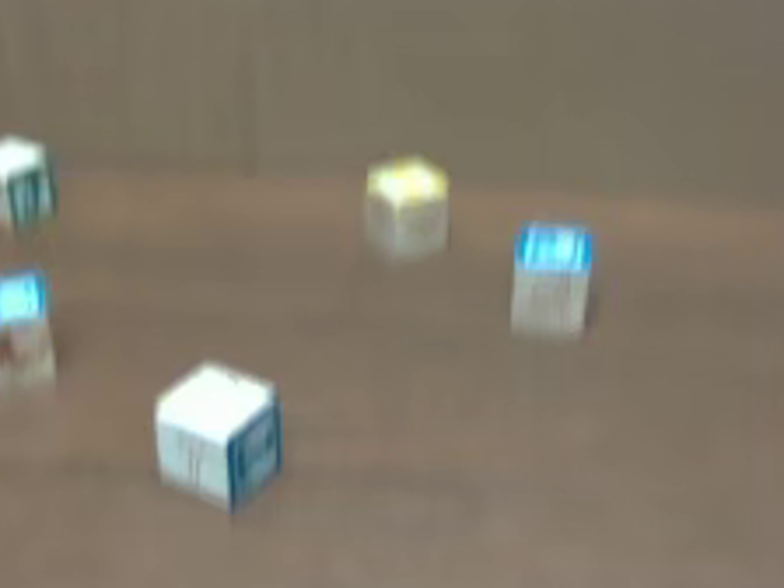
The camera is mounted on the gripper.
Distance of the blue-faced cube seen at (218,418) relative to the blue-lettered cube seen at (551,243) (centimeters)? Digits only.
18
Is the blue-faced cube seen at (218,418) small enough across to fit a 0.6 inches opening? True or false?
False
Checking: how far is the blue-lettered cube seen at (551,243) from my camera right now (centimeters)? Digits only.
47
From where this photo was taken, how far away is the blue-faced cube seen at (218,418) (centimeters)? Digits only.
38
